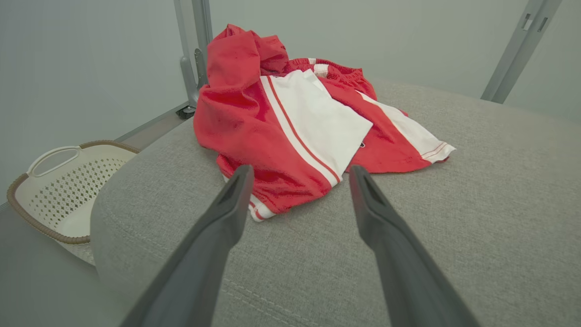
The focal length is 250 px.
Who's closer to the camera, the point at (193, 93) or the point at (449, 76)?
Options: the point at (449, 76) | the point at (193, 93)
the point at (449, 76)

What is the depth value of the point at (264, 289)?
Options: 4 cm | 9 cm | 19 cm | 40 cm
19 cm

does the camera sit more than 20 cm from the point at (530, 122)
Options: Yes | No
Yes

